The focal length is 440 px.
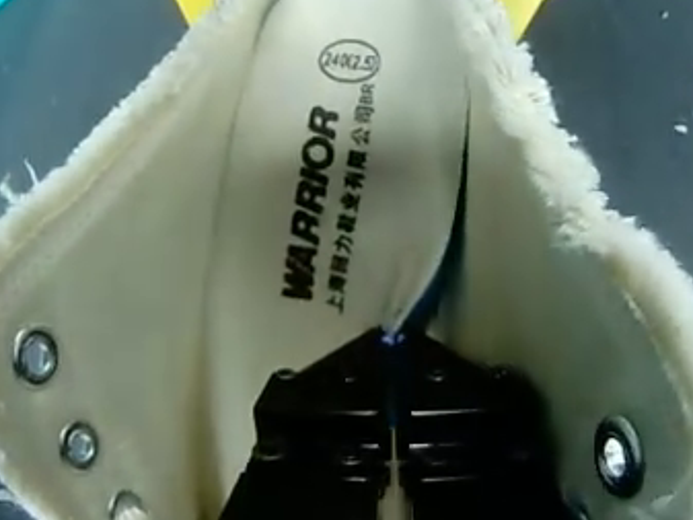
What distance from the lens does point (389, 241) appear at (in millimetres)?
106

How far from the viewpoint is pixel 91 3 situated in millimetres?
167

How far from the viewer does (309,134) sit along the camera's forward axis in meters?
0.106

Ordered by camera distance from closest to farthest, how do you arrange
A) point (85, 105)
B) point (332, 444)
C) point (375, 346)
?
point (332, 444) < point (375, 346) < point (85, 105)

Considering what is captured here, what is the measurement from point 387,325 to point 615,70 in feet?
0.352

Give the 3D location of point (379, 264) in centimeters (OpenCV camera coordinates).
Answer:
(0.8, 0.1, 10.6)

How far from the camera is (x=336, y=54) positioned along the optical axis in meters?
0.104

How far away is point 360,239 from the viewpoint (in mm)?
107

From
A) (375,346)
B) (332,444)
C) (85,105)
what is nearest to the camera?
(332,444)

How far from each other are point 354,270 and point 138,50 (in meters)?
0.138

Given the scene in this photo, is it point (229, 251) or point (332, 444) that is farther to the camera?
point (229, 251)

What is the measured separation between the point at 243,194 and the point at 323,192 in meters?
0.021

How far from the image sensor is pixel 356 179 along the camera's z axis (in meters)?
0.106

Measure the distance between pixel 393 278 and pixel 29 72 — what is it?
0.227 m

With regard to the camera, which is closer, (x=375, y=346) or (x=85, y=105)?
(x=375, y=346)

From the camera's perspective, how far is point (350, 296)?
10.7 cm

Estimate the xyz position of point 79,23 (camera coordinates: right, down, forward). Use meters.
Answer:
(-0.143, -0.112, 0.169)

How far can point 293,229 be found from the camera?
108mm

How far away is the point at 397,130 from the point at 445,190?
0.019 metres

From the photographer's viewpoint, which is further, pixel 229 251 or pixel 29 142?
pixel 29 142

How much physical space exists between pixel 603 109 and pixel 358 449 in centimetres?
11.8

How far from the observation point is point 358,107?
10.4 cm

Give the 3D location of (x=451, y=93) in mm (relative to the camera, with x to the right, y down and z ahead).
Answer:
(26, -40, 99)
